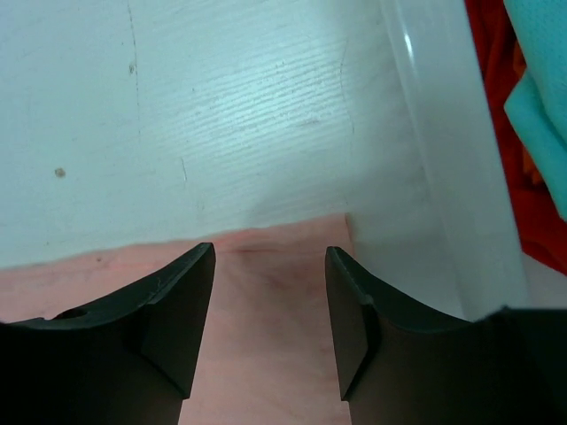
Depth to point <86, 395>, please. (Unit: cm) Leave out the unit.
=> 6.1
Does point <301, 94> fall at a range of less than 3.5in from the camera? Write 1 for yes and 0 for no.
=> 0
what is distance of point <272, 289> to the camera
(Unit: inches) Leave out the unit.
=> 7.5
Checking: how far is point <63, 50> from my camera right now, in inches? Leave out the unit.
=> 7.3
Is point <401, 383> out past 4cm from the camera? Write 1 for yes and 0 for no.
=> 1
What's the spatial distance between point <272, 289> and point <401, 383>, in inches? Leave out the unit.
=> 5.1
